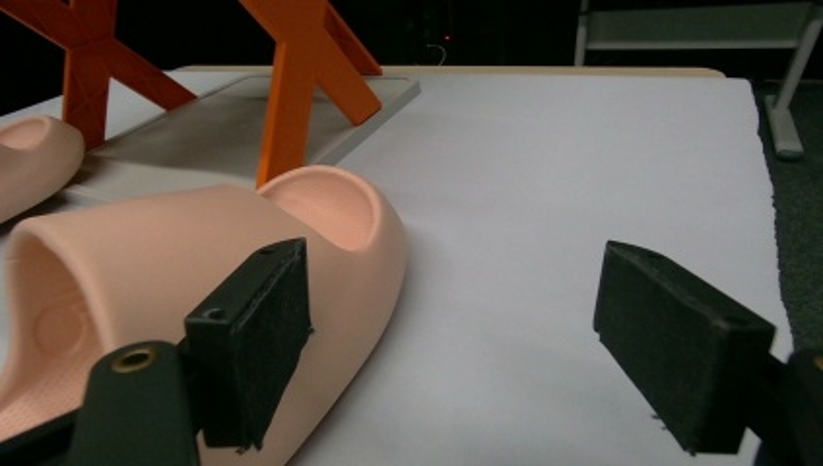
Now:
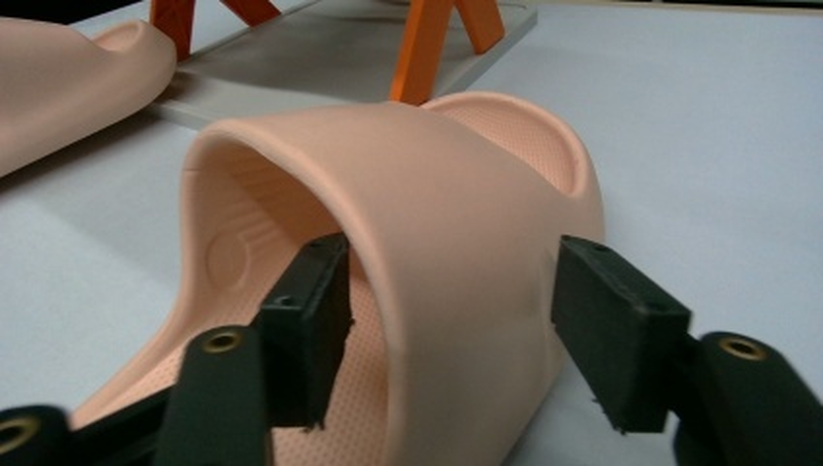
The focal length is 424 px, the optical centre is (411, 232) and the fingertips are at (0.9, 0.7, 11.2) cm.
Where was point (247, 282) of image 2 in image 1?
[83, 347]
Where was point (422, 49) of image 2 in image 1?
[284, 129]
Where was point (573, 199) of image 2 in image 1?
[355, 252]
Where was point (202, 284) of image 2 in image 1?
[30, 353]
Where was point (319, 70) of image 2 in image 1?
[218, 148]
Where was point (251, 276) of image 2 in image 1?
[87, 341]
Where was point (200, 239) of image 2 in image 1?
[26, 314]
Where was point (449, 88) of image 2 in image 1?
[322, 159]
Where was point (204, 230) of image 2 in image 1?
[30, 306]
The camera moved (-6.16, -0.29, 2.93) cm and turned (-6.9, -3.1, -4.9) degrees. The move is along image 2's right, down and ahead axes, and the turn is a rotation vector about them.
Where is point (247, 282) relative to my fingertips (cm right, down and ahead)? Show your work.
Match in image 1: (83, 347)
Lens distortion: small
Corrected for the turn = (83, 347) rotated by (6.9, 3.1, 4.9) degrees = (118, 265)
Shift in x = 118 − 247 = -129 px
Pixels from centre = 118 − 411 = -293 px
Depth = (focal length × move right − pixels from centre × move ahead) ÷ shift = (424 × (-6.16) − (-293) × 2.93) ÷ (-129) = (-2611.84 − (-858.49)) ÷ (-129) = -1753.35 ÷ (-129) = 13.6 cm
Right of the camera = (x − centre x) × depth ÷ focal length = (247 − 411) × 13.6 ÷ 424 = -5.3 cm
Down from the camera = (y − centre y) × depth ÷ focal length = (282 − 232) × 13.6 ÷ 424 = 1.6 cm
From the fingertips = (right, down, depth) − fingertips = (-5.3, 1.6, 13.6) − (0.9, 0.7, 11.2) = (-6.2, 0.9, 2.4) cm
Would closing now pinch that exact spot? no
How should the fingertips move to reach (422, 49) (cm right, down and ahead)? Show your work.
Match in image 1: (284, 129)
Lens distortion: small
Corrected for the turn = (284, 129) rotated by (6.9, 3.1, 4.9) degrees = (316, 65)
Shift in x = 316 − 422 = -106 px
Pixels from centre = 316 − 411 = -95 px
Depth = (focal length × move right − pixels from centre × move ahead) ÷ shift = (424 × (-6.16) − (-95) × 2.93) ÷ (-106) = (-2611.84 − (-278.35)) ÷ (-106) = -2333.49 ÷ (-106) = 22.0 cm
Right of the camera = (x − centre x) × depth ÷ focal length = (422 − 411) × 22.0 ÷ 424 = 0.6 cm
Down from the camera = (y − centre y) × depth ÷ focal length = (49 − 232) × 22.0 ÷ 424 = -9.5 cm
From the fingertips = (right, down, depth) − fingertips = (0.6, -9.5, 22.0) − (0.9, 0.7, 11.2) = (-0.3, -10.2, 10.8) cm
Would closing now pinch that exact spot? no
